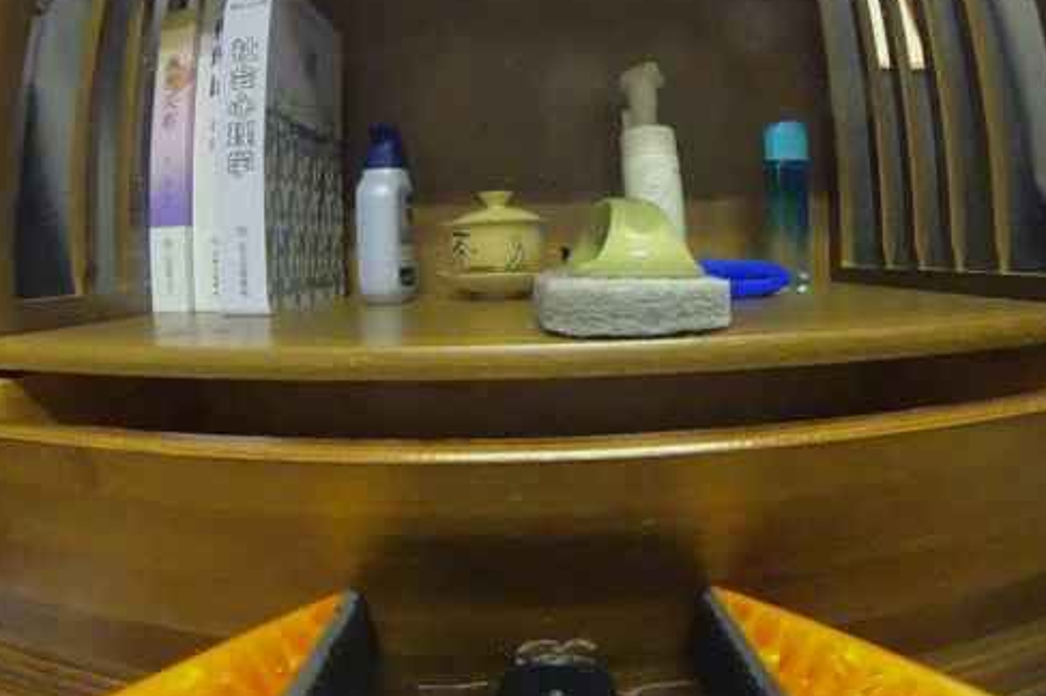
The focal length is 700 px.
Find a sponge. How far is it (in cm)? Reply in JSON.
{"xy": [585, 306], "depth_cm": 25.6}
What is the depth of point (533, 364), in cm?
24.9
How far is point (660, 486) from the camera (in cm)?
14.4
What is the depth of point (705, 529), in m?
0.14
